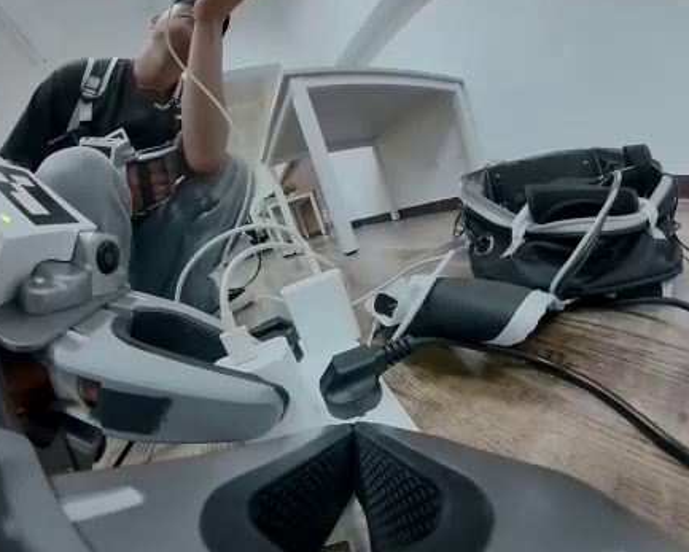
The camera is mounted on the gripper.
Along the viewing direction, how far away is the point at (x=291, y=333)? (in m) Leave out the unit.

0.234

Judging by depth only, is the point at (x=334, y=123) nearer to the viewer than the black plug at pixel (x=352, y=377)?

No.

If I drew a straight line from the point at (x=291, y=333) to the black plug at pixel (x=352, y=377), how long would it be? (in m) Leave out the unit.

0.120

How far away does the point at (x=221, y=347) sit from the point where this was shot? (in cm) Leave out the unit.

13.5

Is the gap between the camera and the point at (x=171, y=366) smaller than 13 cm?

Yes.

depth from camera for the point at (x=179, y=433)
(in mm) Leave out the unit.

72

